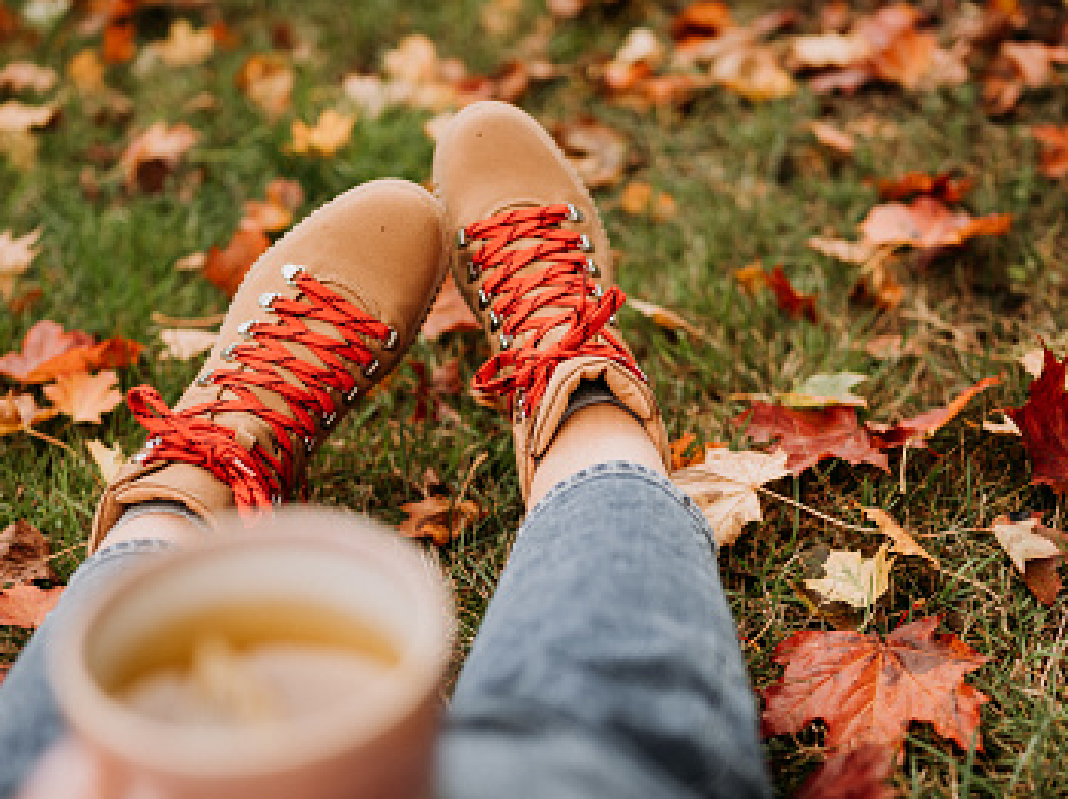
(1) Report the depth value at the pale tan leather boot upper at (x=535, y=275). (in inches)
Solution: 28.9 in
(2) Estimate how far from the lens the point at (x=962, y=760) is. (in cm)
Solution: 53.3 cm
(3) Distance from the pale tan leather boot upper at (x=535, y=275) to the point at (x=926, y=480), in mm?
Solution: 247 mm
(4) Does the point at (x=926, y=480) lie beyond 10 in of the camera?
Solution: yes
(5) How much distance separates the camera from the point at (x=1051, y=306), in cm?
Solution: 74.8 cm
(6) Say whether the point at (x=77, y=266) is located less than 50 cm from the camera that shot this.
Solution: no
